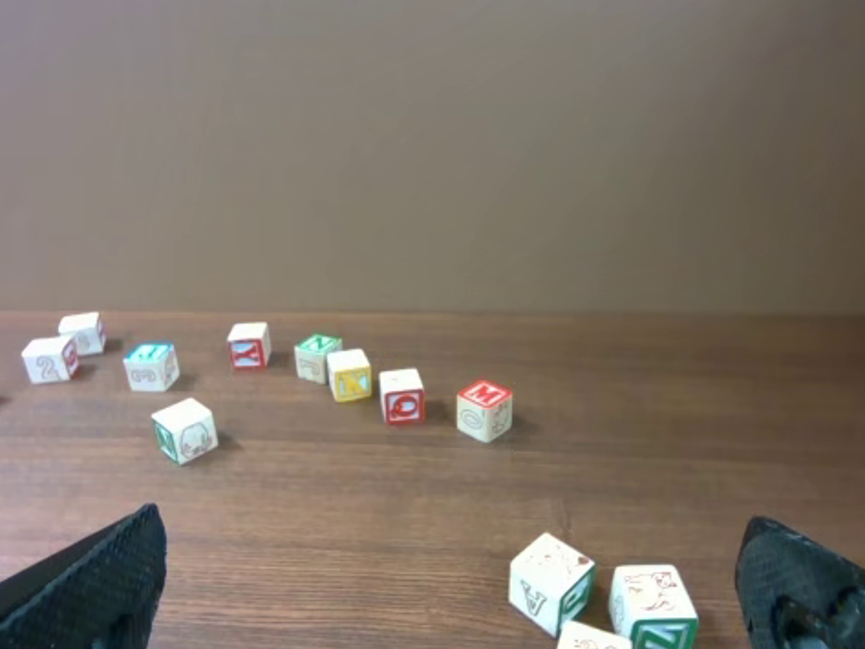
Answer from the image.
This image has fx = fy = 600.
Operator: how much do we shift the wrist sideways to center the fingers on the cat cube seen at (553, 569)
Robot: right: 4.9 centimetres
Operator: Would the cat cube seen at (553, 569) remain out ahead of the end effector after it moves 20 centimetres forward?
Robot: no
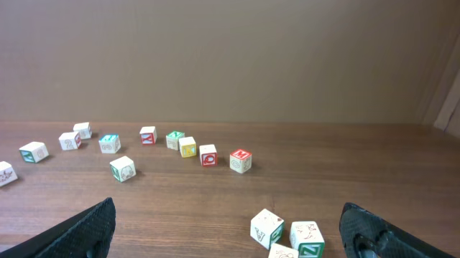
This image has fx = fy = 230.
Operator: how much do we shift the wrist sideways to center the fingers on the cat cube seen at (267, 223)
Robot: right: 4.9 centimetres
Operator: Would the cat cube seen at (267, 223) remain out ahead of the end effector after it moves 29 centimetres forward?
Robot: no
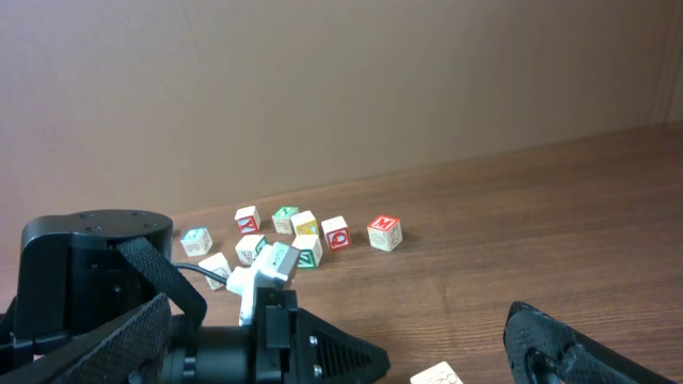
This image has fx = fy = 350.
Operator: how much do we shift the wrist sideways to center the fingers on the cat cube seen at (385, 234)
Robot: right: 5.6 centimetres
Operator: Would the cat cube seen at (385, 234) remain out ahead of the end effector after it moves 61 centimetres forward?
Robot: no
